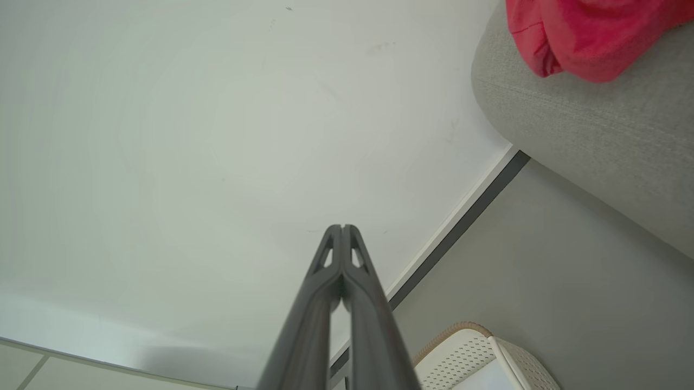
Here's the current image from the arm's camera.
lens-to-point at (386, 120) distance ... 21.3 inches
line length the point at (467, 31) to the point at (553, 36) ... 14.5 inches
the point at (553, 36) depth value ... 6.6 inches
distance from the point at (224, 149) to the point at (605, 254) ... 28.5 inches
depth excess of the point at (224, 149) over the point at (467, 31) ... 3.8 inches
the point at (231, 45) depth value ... 17.9 inches
